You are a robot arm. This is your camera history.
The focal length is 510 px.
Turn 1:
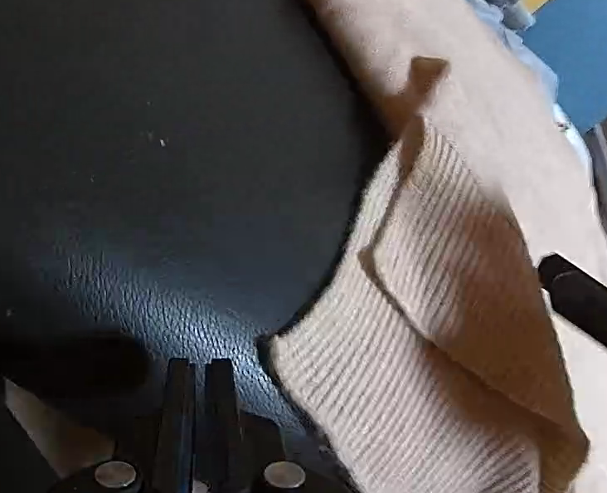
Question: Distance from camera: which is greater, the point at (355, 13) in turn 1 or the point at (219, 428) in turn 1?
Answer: The point at (355, 13) in turn 1.

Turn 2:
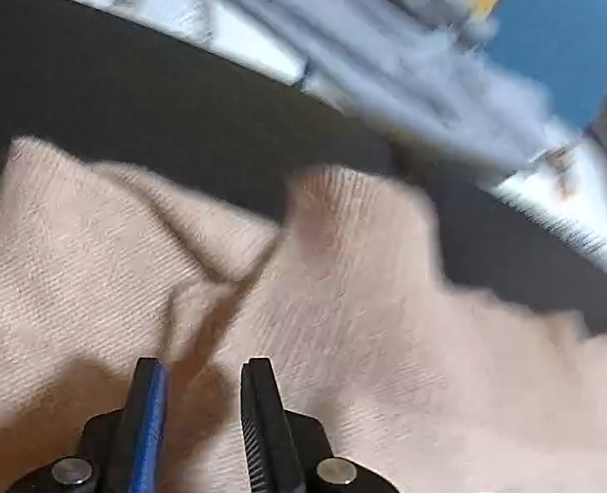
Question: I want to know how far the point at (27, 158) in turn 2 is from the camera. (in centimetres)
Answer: It's 15.1 centimeters away.

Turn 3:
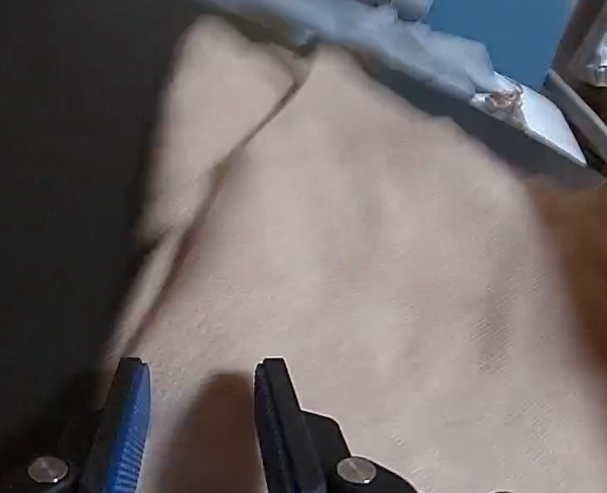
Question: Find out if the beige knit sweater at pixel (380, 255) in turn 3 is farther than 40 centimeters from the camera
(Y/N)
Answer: N

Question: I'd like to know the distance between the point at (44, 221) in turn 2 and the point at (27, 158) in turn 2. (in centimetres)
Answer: Just about 2.5 centimeters.

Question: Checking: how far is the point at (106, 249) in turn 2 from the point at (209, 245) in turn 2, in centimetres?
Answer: Looks like 3.5 centimeters.

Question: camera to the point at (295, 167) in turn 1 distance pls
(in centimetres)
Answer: 19.0 centimeters or so.

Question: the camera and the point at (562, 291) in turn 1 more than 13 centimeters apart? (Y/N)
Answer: Y

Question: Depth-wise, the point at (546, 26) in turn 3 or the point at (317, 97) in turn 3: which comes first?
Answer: The point at (317, 97) in turn 3, by the look of it.

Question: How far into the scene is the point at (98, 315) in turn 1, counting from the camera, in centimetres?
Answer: Around 12.2 centimeters.

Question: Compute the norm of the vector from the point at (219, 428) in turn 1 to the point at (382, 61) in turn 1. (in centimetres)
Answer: ~22.5 centimeters

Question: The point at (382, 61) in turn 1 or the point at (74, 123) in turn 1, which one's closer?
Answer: Closer: the point at (74, 123) in turn 1

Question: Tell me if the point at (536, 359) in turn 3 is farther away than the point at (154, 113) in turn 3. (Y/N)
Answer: N

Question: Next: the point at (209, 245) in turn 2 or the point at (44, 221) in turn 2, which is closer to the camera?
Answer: The point at (44, 221) in turn 2, it seems.

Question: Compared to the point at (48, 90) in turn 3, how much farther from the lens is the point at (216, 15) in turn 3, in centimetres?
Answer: Something like 16.7 centimeters.

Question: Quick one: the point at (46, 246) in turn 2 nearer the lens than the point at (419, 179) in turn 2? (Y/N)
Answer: Y

